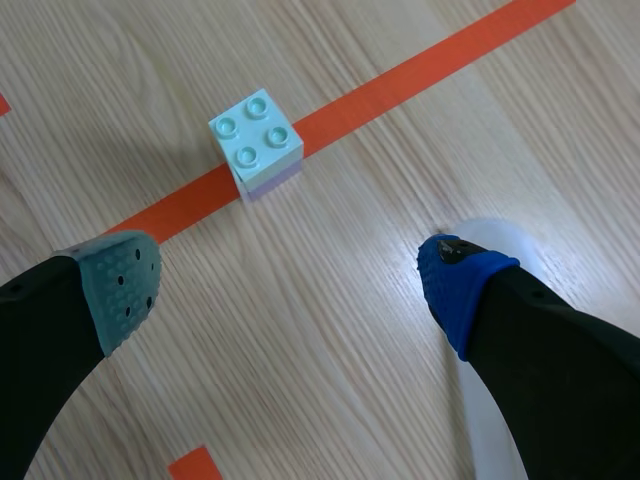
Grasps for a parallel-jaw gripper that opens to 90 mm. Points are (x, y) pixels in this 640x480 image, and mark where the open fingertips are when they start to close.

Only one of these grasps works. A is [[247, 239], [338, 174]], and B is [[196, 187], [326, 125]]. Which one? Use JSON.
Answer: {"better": "B", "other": "slips"}

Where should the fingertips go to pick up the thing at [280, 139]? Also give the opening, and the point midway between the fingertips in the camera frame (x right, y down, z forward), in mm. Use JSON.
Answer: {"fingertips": [[212, 184], [306, 127]], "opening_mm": 55, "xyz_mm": [-33, -41, 195]}

